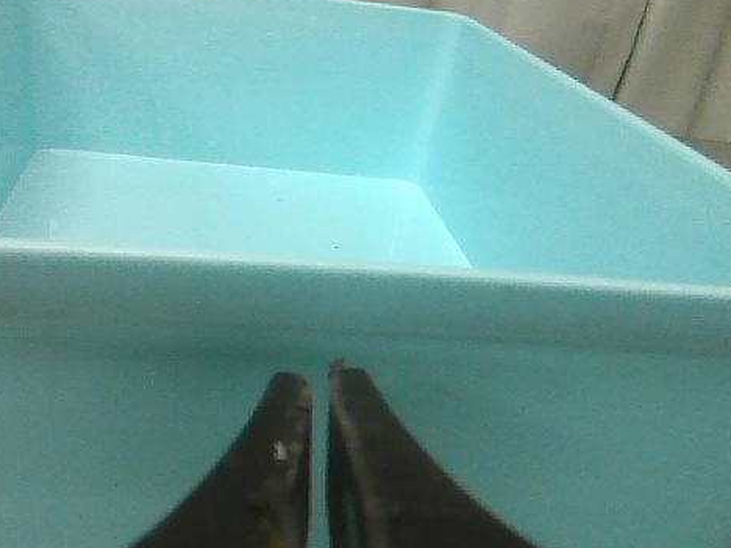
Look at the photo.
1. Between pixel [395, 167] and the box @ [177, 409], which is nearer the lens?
The box @ [177, 409]
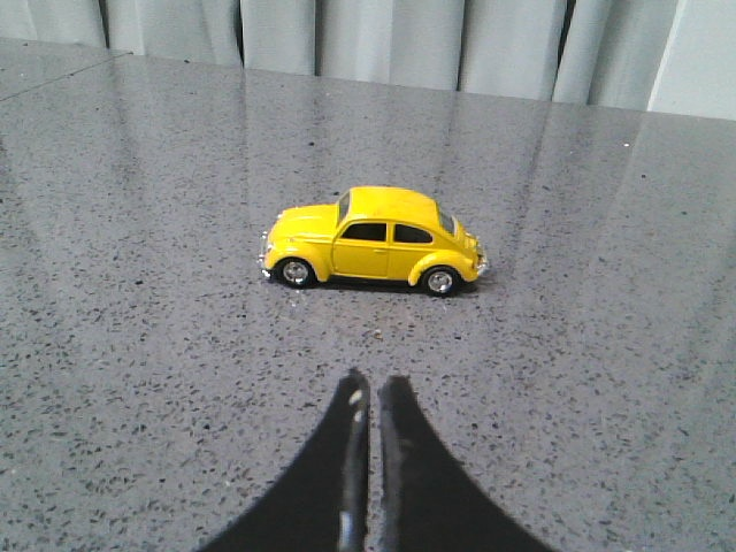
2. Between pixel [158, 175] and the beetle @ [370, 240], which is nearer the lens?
The beetle @ [370, 240]
